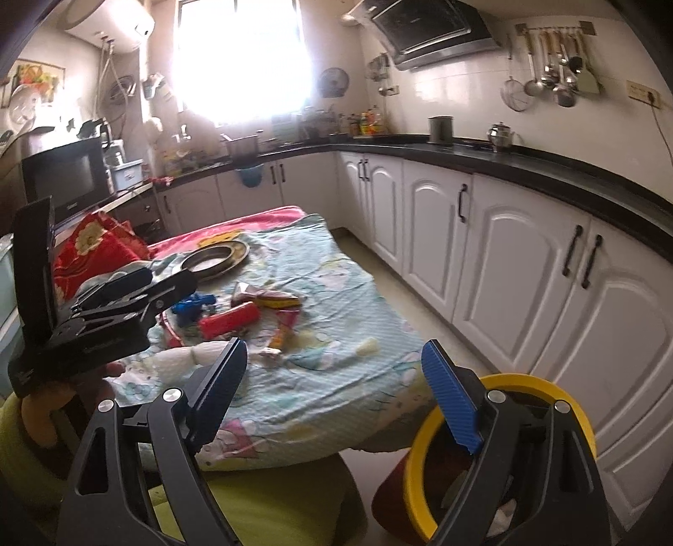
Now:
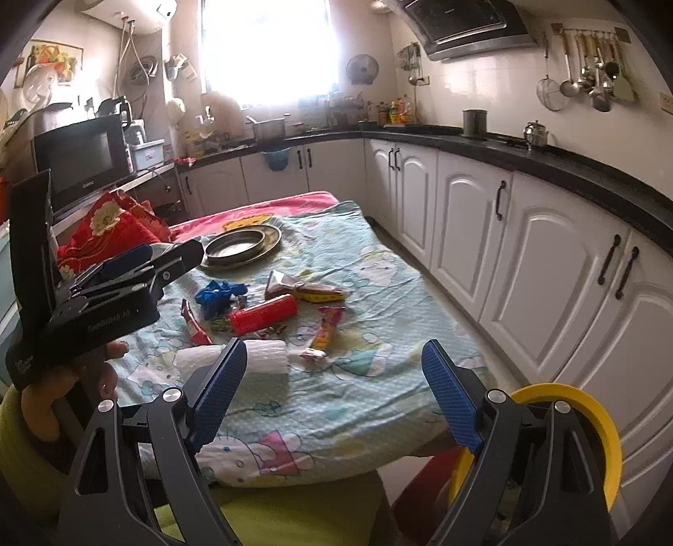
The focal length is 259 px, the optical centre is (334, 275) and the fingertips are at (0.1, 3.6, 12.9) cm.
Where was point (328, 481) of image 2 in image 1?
[287, 464]
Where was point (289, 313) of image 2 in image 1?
[251, 318]
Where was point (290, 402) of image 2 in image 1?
[249, 394]
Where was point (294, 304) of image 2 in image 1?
[255, 310]
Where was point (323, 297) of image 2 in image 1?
[281, 302]
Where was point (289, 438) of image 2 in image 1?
[247, 424]
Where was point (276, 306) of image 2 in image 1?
[239, 313]
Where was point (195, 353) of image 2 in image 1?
[169, 355]
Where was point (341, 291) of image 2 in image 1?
[297, 296]
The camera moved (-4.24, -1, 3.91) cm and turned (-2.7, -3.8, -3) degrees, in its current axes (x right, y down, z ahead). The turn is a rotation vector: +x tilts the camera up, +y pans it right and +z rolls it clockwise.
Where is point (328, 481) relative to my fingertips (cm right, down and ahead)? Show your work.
Same point in image 1: (287, 464)
Lens distortion: too large to triangulate
Estimated depth ≈ 19.4 cm
Right of the camera ≈ -0.6 cm
Down from the camera ≈ 20.3 cm
Offset = (right, down, depth) − fingertips = (-0.6, 20.3, 19.4) − (0.1, 3.6, 12.9) = (-0.7, 16.7, 6.5) cm
Between the fingers? no
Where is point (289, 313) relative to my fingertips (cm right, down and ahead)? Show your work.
Same point in image 1: (251, 318)
Lens distortion: too large to triangulate
Estimated depth ≈ 34.5 cm
Right of the camera = (x − centre x) × depth / focal length = (289 − 334) × 34.5 / 259 = -6.0 cm
Down from the camera = (y − centre y) × depth / focal length = (313 − 275) × 34.5 / 259 = 5.1 cm
Offset = (right, down, depth) − fingertips = (-6.0, 5.1, 34.5) − (0.1, 3.6, 12.9) = (-6.1, 1.5, 21.6) cm
Between the fingers? no
